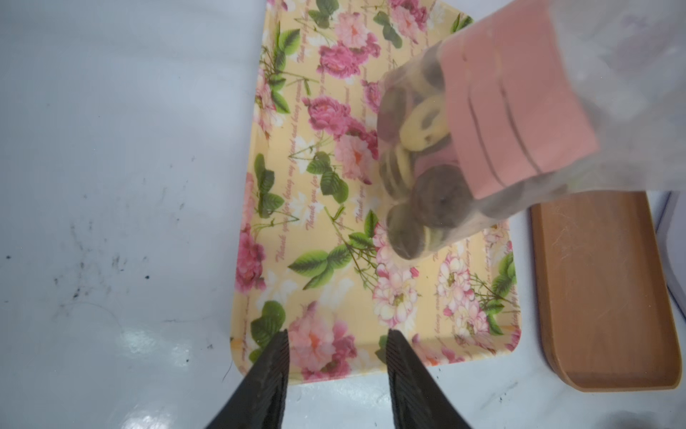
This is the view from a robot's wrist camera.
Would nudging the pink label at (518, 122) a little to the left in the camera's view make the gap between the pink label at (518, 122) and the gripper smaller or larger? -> Smaller
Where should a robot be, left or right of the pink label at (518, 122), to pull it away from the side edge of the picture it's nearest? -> Left
